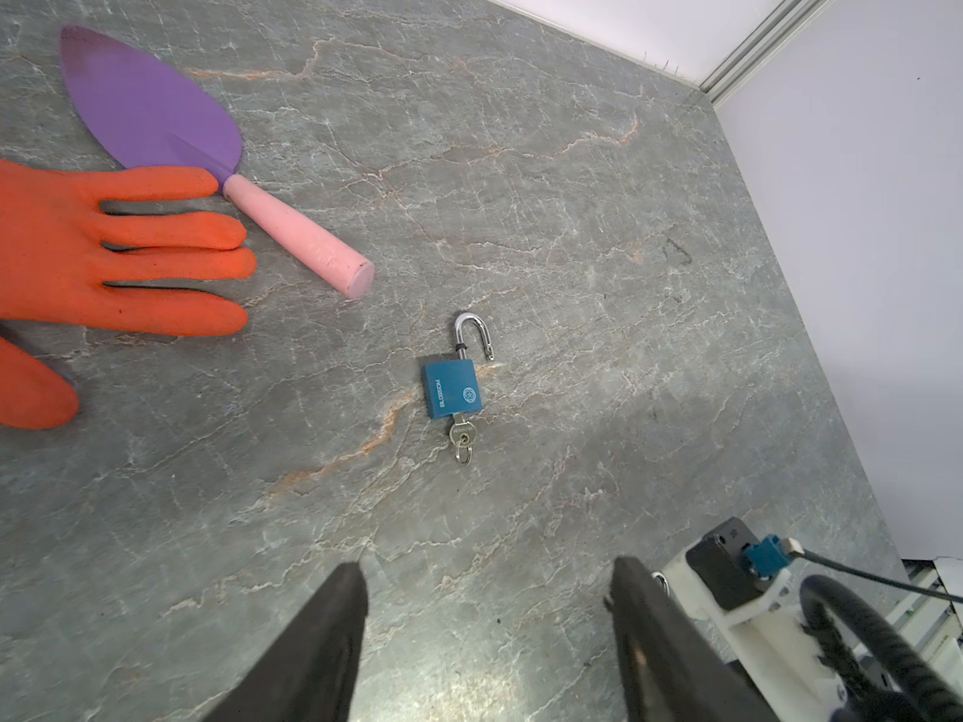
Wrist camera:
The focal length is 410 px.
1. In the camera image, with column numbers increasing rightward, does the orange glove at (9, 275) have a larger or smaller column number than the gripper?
smaller
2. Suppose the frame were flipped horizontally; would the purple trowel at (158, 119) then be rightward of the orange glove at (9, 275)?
no
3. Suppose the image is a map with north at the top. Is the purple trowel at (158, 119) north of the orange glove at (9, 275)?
yes
